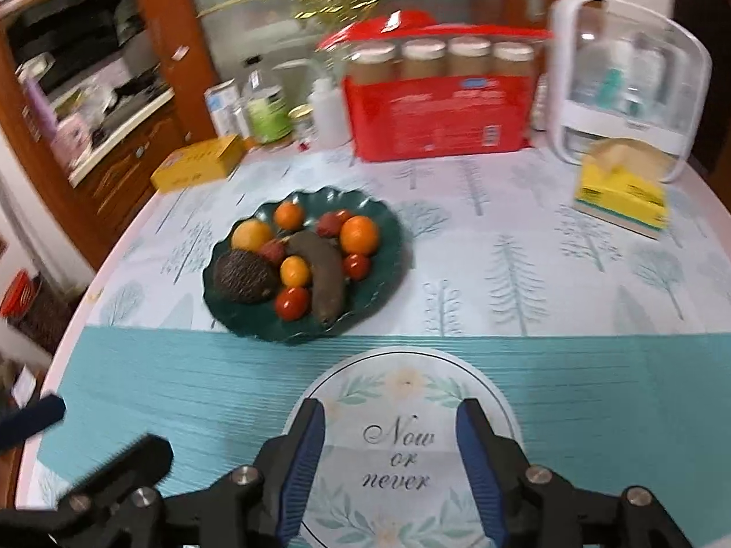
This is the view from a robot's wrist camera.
Input: Which is larger in real life: the yellow box located at (200, 163) or the small orange located at (357, 233)?
A: the small orange
B: the yellow box
Output: B
Input: Would a person carrying the small orange located at (357, 233) over to the yellow box located at (200, 163) have to move it toward the right or the left side of the photo?
A: right
B: left
Output: B
Input: Judging by the photo, is the green fruit plate located at (244, 320) more to the left or more to the right than the small orange located at (357, 233)?
A: right
B: left
Output: B
